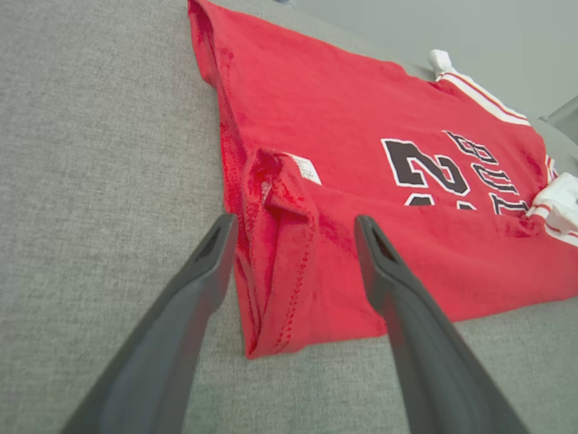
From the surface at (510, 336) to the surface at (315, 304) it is 15 centimetres.
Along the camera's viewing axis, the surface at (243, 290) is 14 centimetres out.
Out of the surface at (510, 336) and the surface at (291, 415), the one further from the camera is the surface at (510, 336).
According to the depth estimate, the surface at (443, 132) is 27 centimetres from the camera.
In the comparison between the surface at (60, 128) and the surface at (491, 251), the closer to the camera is the surface at (60, 128).
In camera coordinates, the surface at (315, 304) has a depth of 14 centimetres.
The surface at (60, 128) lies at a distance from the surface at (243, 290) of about 12 centimetres.
